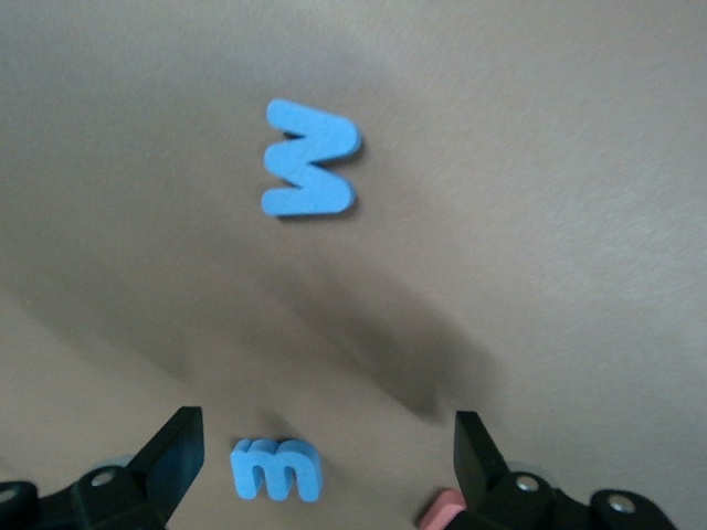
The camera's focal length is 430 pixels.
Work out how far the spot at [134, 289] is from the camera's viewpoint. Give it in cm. I'd estimate 17.5 cm.
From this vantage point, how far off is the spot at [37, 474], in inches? Approximately 8.2 in.
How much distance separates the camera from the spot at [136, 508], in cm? The depth is 8.8 cm.
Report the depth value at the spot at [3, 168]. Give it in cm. The camera is 17.3 cm from the spot at [3, 168].
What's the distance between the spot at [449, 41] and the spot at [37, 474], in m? Roughly 0.264 m in a straight line.
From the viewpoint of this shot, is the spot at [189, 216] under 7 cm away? No.
